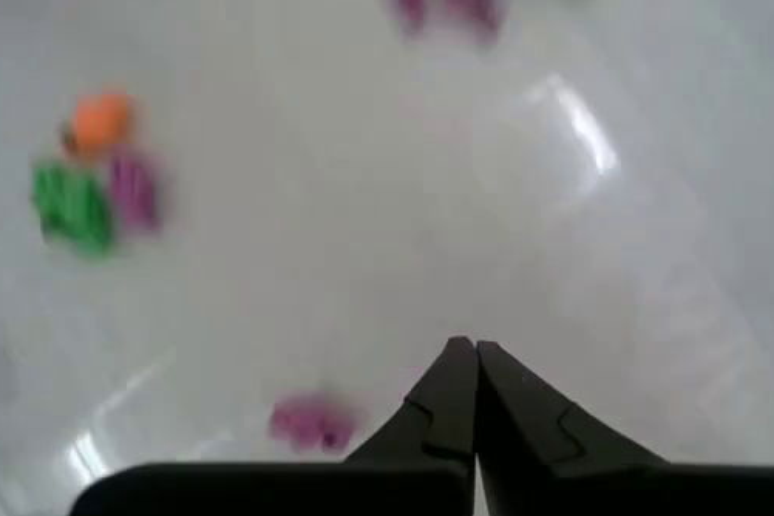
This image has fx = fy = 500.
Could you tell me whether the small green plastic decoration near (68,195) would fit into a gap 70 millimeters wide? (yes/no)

yes

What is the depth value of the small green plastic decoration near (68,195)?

approximately 239 millimeters

